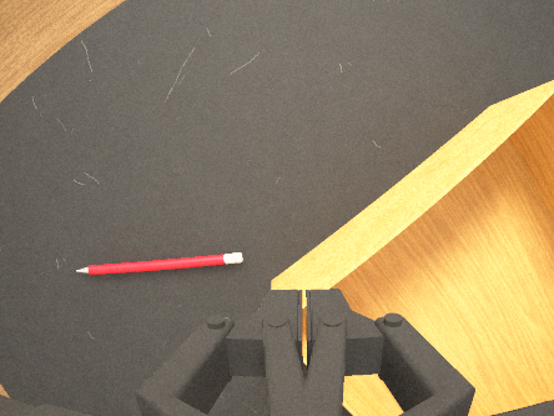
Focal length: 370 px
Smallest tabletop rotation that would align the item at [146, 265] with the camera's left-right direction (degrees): 6
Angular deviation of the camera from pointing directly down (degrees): 2
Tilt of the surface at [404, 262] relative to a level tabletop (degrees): 0
